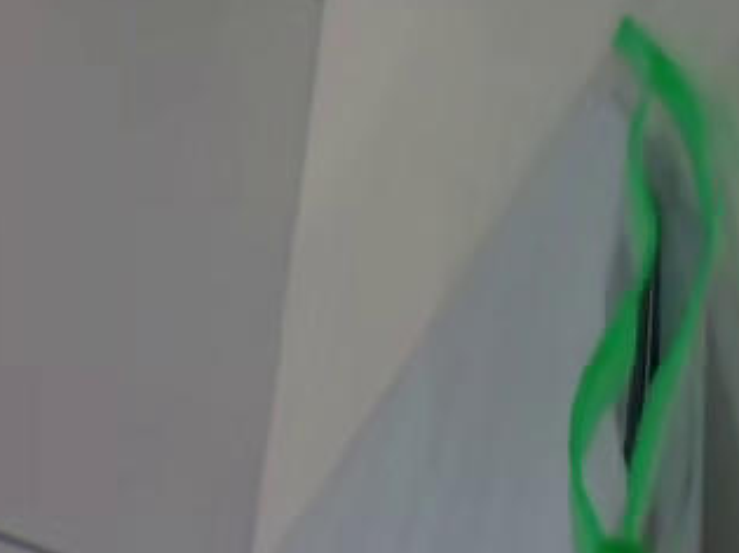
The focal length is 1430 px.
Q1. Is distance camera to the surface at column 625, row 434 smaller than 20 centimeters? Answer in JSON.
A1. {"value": false}

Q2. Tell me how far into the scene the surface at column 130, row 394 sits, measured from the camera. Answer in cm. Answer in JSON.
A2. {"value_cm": 64.0}

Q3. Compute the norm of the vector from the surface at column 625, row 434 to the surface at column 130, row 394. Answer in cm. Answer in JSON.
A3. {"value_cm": 33.6}

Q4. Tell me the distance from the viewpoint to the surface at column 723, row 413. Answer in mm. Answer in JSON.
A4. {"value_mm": 331}

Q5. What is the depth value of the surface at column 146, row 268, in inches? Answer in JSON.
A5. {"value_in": 26.8}

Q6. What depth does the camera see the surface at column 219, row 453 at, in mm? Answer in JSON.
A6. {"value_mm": 646}

